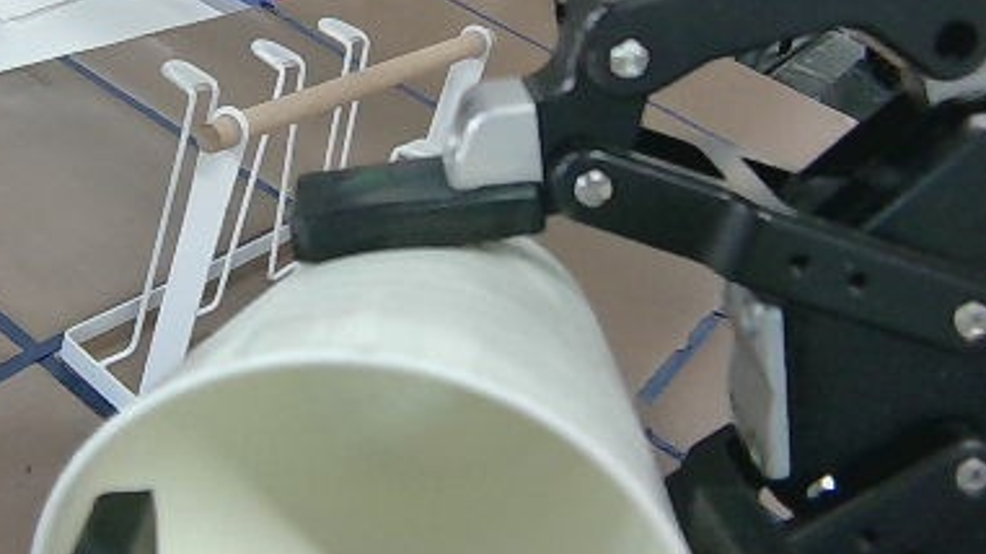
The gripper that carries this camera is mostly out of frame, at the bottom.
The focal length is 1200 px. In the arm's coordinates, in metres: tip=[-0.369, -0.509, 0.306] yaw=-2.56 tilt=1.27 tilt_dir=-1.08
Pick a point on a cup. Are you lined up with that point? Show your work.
Cup: pixel (397, 467)
Spot straight below the gripper: (441, 539)
Gap right in the image ~ -0.001 m
Gap up in the image ~ 0.027 m
Image right, in the arm's axes = (cos(yaw), sin(yaw)) = (cos(-2.56), sin(-2.56)) = (-0.836, -0.549)
Image up, in the arm's axes = (-sin(yaw), cos(yaw)) = (0.549, -0.836)
Move = gap right * image right + gap up * image up = -0.001 * (-0.836, -0.549) + 0.027 * (0.549, -0.836) = (0.016, -0.022) m
Goal = tip + move = (-0.369, -0.509) + (0.016, -0.022) = (-0.353, -0.531) m
Distance to move = sqrt(0.016**2 + (-0.022)**2) = 0.027 m
Lined up (within 0.02 m)? 0.027 >= 0.02, so no
